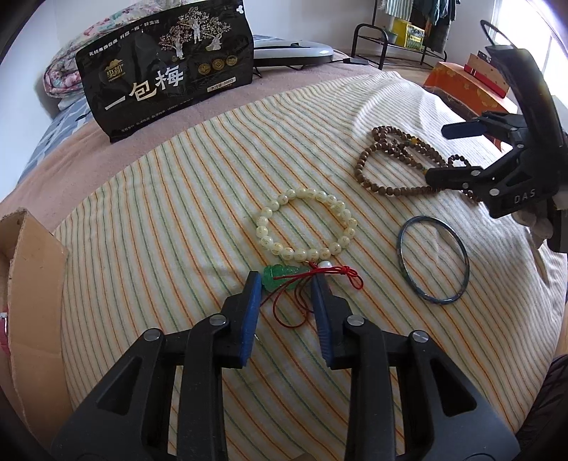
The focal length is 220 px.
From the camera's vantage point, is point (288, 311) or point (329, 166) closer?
point (288, 311)

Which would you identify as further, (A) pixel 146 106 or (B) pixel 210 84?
(B) pixel 210 84

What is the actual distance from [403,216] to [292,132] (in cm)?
12.6

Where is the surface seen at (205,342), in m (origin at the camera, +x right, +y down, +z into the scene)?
(-0.026, 0.040, 0.063)

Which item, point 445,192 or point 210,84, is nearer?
point 445,192

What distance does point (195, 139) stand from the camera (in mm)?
194

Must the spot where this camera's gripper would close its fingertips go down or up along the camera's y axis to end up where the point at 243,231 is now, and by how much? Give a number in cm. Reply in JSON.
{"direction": "up", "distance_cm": 3.0}

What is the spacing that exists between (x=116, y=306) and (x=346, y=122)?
263 millimetres

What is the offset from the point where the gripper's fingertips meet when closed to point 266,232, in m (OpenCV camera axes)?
(-0.011, -0.029, 0.007)

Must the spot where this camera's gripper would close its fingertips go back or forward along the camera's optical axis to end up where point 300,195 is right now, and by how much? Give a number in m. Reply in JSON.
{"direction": "forward", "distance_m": 0.024}

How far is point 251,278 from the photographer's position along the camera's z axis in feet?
0.36

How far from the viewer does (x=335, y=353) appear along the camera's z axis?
63 mm

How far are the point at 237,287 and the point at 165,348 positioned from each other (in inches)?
2.40

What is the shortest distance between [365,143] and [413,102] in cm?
18.4

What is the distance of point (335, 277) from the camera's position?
0.12 meters

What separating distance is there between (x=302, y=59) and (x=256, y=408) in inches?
17.62

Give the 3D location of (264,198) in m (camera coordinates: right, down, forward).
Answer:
(-0.014, -0.019, 0.156)

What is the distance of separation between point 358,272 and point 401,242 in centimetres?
4.0

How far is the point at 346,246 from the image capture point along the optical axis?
0.13m

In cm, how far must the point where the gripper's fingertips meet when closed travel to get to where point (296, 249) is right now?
2.1

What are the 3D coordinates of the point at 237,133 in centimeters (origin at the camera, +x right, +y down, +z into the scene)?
(-4.6, -8.9, 19.8)

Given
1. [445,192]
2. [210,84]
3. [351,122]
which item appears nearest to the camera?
[445,192]

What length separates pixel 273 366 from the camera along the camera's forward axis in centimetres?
9.7

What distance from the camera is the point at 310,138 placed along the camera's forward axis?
0.19m

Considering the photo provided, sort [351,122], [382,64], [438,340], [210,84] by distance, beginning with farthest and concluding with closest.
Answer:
1. [382,64]
2. [210,84]
3. [351,122]
4. [438,340]

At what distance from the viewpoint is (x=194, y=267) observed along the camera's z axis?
12.6 cm

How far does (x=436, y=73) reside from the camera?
98.3cm
